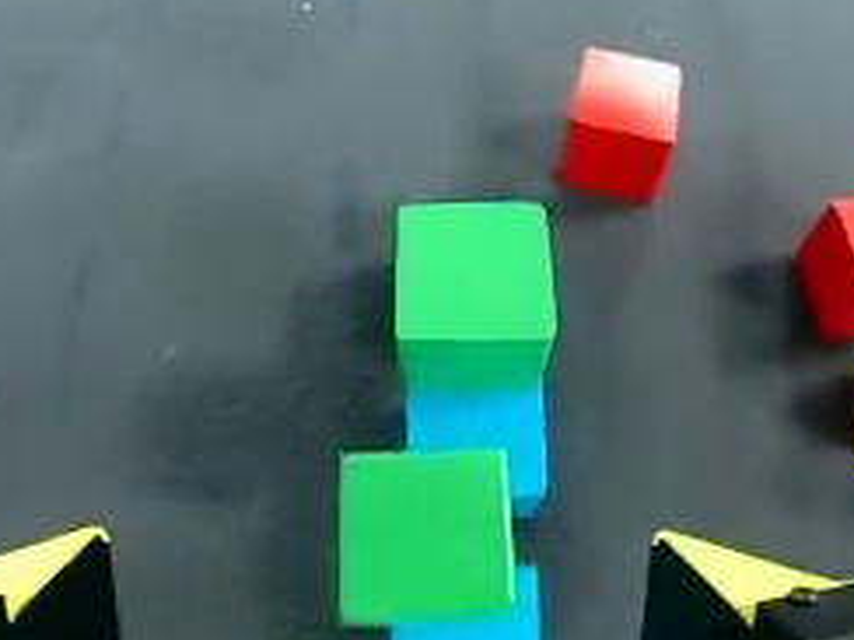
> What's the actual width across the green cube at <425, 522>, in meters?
Roughly 0.029m.
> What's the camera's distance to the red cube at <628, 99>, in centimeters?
It's 19.6cm away.
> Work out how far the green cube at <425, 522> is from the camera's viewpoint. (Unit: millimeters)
Somewhere near 122mm.
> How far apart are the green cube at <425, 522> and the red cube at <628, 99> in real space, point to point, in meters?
About 0.134m apart.
